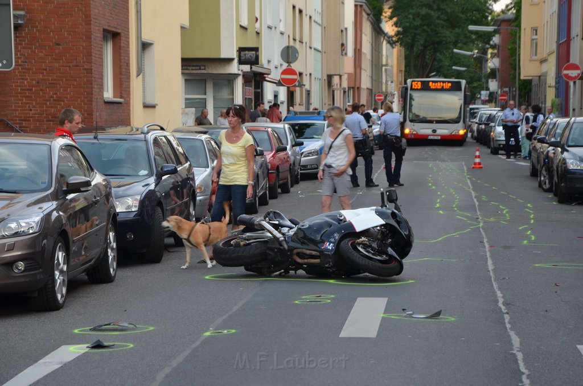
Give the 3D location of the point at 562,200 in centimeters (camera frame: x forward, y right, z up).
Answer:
(1789, 506, -13)

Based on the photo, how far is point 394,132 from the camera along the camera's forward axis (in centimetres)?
2114

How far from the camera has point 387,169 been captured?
21594 mm

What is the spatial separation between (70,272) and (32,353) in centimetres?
200

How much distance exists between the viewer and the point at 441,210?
1639 centimetres

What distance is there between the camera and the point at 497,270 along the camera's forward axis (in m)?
9.99

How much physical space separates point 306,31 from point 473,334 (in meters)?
49.0

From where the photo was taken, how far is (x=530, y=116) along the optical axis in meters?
33.6

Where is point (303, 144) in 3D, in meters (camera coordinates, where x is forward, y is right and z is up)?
(24.19, 0.31, 1.23)

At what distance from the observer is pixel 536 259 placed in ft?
35.4

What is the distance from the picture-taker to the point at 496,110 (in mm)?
51094

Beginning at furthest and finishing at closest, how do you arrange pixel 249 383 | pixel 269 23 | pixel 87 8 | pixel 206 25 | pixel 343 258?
1. pixel 269 23
2. pixel 206 25
3. pixel 87 8
4. pixel 343 258
5. pixel 249 383

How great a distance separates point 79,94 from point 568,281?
12.5m

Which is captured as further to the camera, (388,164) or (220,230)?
(388,164)

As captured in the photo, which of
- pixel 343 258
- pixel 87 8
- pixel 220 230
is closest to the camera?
pixel 343 258

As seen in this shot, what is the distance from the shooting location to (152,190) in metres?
11.1

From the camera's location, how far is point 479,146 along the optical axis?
4822 centimetres

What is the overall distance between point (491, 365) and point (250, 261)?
13.1 ft

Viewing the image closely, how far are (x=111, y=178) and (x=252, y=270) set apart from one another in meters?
2.72

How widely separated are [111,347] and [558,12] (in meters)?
32.2

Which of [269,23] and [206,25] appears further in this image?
[269,23]

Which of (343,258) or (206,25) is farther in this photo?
(206,25)

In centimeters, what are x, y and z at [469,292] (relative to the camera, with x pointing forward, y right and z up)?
(862, 161, -90)
